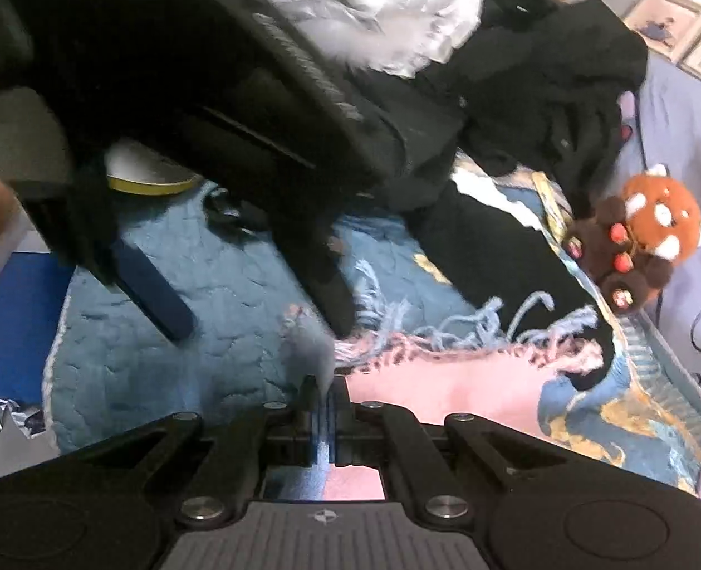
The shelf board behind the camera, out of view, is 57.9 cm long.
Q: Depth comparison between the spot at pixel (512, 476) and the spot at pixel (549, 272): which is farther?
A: the spot at pixel (549, 272)
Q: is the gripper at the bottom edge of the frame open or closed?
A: closed, or very nearly
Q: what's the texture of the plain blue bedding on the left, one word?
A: quilted
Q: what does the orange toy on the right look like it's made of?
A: soft plush fabric
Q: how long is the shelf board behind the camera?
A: 57.9 cm
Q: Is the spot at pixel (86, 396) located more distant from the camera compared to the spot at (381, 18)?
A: nope
